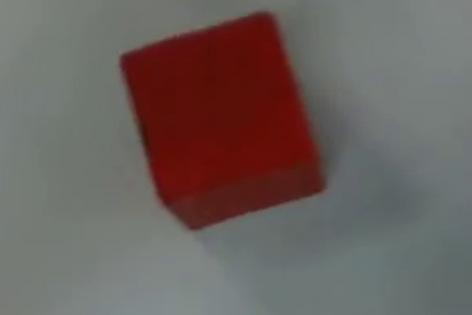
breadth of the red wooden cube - 2 in
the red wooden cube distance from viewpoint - 11 in
